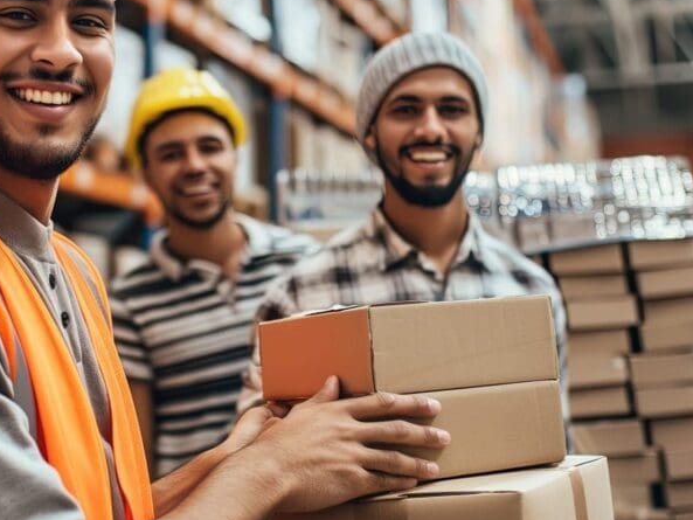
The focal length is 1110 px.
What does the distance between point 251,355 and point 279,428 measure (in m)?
1.59

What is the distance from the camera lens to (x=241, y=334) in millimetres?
3251

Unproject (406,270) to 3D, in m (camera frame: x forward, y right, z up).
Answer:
(2.87, 0.15, -0.03)

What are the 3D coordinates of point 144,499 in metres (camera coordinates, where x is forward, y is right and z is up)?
(1.58, -0.28, -0.33)

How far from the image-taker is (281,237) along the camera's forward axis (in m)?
3.58

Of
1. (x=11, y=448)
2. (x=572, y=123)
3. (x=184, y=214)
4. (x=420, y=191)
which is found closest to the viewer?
(x=11, y=448)

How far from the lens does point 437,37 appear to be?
2904mm

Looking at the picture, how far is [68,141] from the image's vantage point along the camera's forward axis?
1512 mm

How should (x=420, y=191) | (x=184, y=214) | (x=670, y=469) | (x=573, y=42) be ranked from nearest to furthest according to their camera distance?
(x=420, y=191) < (x=184, y=214) < (x=670, y=469) < (x=573, y=42)

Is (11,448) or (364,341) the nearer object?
(11,448)

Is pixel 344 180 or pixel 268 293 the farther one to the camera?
pixel 344 180

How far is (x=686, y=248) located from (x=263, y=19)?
278cm

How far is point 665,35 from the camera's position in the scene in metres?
23.6

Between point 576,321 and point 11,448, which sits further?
point 576,321

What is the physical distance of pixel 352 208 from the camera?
14.5 feet

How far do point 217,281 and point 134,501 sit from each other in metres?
1.83

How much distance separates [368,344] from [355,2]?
580 cm

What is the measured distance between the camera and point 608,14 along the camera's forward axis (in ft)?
65.3

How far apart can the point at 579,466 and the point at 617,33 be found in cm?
2005

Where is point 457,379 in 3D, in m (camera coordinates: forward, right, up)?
(1.69, 0.17, -0.18)

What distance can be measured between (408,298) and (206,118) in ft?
3.40

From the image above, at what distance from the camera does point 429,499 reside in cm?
156

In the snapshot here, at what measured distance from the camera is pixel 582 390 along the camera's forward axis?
3964mm
